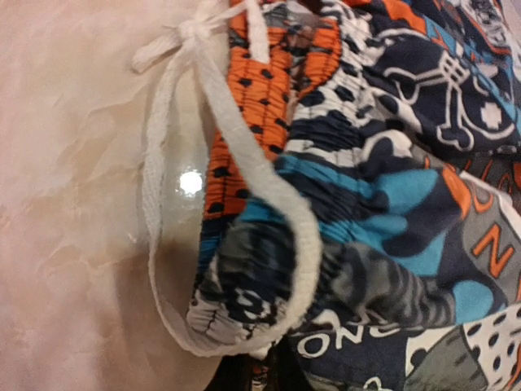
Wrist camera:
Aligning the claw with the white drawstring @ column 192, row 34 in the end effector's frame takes 1.2 inches left and 4.1 inches up.
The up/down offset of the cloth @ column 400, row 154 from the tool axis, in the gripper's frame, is 2.2 inches up.
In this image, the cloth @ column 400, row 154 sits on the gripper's right.
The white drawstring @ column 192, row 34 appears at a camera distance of 4.2 inches.
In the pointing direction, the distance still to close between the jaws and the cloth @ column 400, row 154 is 1.6 inches.
